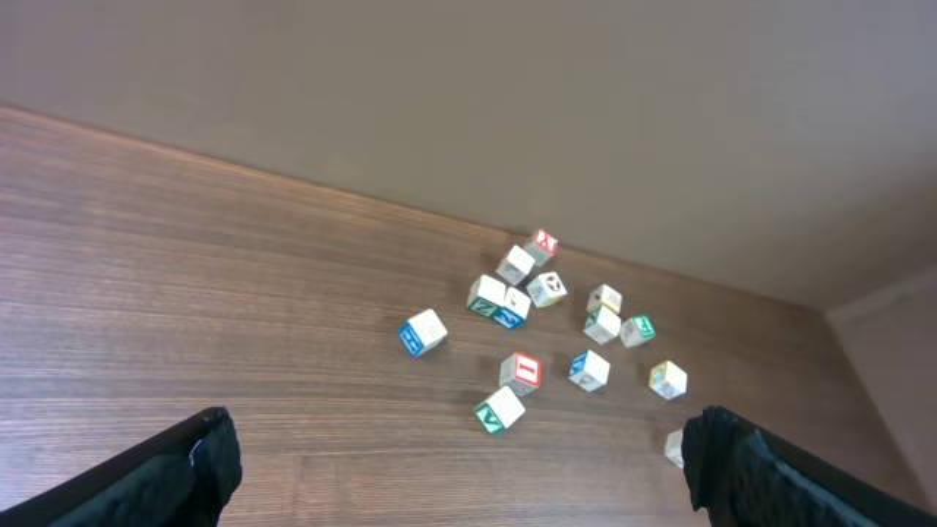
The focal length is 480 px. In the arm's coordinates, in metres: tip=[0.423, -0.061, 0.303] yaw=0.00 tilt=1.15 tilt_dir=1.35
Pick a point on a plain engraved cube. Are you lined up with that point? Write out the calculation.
Plain engraved cube: pixel (499, 410)
Where the gripper would land if lowered vertically: below the image
Gap right in the image ≈ 0.173 m
Gap up in the image ≈ 0.126 m
Image right, in the arm's axes = (cos(yaw), sin(yaw)) = (cos(0.00), sin(0.00)) = (1.000, 0.000)
Image up, in the arm's axes = (-sin(yaw), cos(yaw)) = (0.000, 1.000)
Move = gap right × image right + gap up × image up = 0.173 × (1.000, 0.000) + 0.126 × (0.000, 1.000) = (0.173, 0.126) m
New position = tip + move = (0.423, -0.061) + (0.173, 0.126) = (0.596, 0.065) m
Length of the move = √(0.173² + 0.126²) = 0.214 m
Lined up (within 0.02 m)? 0.214 ≥ 0.02, so no
